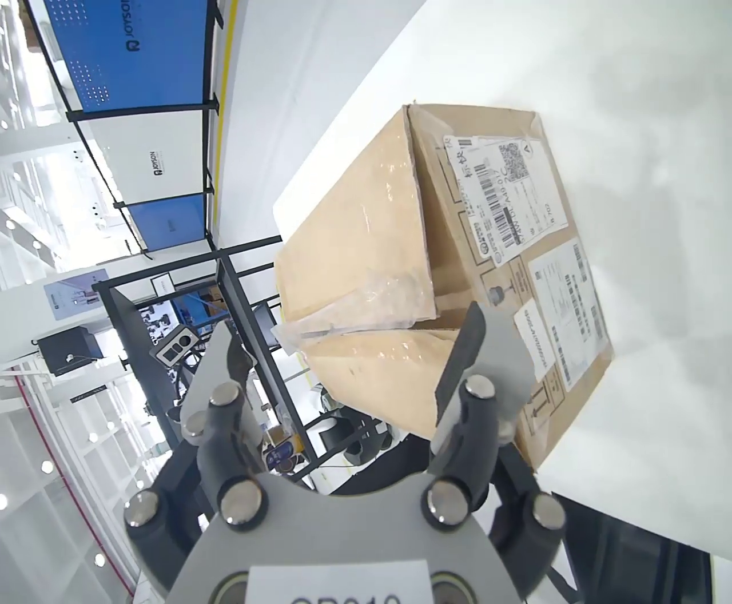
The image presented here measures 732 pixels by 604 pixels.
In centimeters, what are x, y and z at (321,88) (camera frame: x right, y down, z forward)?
(-15.3, -94.1, 112.0)

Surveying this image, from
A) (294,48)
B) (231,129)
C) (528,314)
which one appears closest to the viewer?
(528,314)

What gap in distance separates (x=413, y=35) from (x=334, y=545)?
0.41 metres

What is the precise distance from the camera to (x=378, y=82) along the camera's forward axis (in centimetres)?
33.2

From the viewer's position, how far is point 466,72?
0.25 meters

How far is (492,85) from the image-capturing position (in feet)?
0.77

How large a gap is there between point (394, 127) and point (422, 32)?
22.7 centimetres

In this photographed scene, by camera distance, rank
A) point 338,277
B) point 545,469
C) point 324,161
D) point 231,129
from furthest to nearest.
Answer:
1. point 231,129
2. point 324,161
3. point 545,469
4. point 338,277

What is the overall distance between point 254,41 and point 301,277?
69.30 inches

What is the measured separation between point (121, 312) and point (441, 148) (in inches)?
36.82

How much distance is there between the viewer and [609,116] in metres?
0.18

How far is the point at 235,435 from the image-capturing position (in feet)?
0.24

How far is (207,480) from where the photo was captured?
6.4 centimetres

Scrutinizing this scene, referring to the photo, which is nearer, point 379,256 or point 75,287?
point 379,256

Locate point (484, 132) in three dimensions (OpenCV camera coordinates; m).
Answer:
(0.083, -0.115, 0.171)

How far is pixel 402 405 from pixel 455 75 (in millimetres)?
330

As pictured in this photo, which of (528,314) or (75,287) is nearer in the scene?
(528,314)

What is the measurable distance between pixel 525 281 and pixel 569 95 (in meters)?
0.16

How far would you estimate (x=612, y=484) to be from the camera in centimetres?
28.5

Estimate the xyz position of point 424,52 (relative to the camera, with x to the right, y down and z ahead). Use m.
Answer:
(0.072, -0.273, 0.270)

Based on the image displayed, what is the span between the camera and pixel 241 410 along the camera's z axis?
0.272ft

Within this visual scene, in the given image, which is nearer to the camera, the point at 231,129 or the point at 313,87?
the point at 313,87

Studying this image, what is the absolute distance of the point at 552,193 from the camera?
0.21 meters
